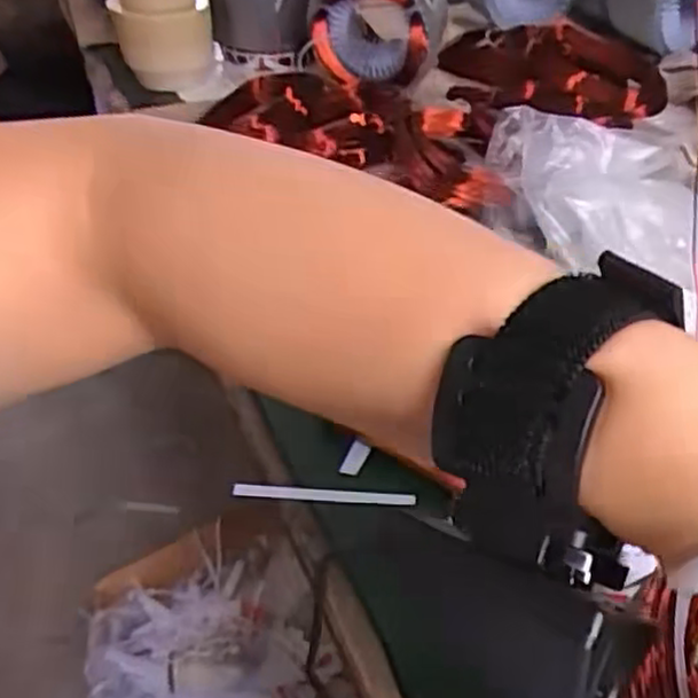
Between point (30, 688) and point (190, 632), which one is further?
point (30, 688)

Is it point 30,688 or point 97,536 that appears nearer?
point 30,688

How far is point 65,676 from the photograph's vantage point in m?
1.425

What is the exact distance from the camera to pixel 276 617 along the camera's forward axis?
112.8cm

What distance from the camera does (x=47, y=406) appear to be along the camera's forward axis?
176.9cm

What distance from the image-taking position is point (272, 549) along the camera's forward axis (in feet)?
3.933

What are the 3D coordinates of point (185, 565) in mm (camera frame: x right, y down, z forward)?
(-227, 313, 1202)

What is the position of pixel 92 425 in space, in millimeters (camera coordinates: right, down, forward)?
(-504, 160, 1743)

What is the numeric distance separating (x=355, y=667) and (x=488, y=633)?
0.074 meters

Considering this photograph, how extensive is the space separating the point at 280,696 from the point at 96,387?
870mm

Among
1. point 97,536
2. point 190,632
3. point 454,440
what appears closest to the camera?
point 454,440

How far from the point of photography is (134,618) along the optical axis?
1.157m

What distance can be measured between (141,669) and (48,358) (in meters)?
0.949

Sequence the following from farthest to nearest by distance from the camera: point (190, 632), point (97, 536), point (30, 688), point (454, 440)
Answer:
point (97, 536)
point (30, 688)
point (190, 632)
point (454, 440)

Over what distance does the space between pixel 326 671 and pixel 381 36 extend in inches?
33.44

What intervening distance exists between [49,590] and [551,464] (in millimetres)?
1524

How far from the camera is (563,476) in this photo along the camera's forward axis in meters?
0.161

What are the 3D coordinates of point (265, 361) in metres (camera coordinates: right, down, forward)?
(-0.020, 0.004, 0.216)

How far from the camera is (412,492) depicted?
1.694 feet

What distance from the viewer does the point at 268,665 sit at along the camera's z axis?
109.4cm

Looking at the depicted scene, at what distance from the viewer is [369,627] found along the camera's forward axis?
45.0 cm

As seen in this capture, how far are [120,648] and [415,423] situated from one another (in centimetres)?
104.7
